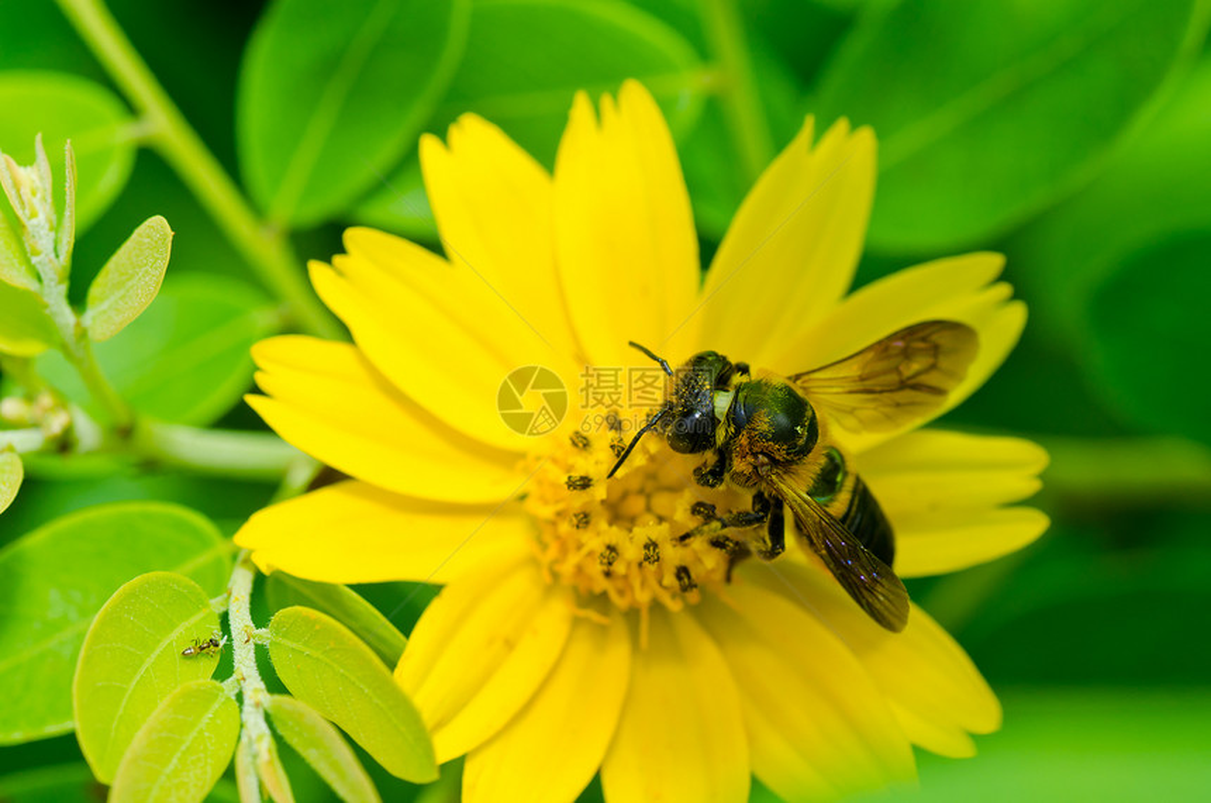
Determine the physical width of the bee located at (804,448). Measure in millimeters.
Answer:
Approx. 15 mm.
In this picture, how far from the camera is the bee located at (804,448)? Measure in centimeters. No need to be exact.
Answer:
Approx. 7 cm.
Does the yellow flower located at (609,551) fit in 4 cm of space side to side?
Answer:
Yes.
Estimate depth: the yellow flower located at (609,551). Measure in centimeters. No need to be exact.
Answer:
Approx. 7 cm.
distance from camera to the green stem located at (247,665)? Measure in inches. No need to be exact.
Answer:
Approx. 2 in.
